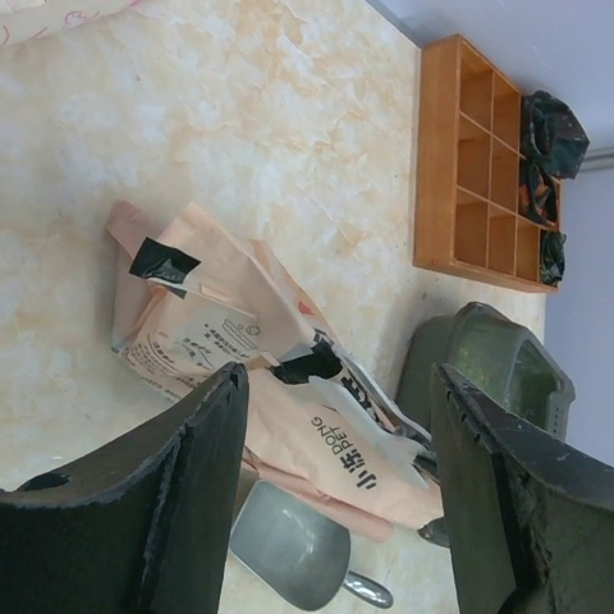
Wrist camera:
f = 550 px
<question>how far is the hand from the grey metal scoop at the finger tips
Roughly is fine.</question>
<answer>349 millimeters.</answer>
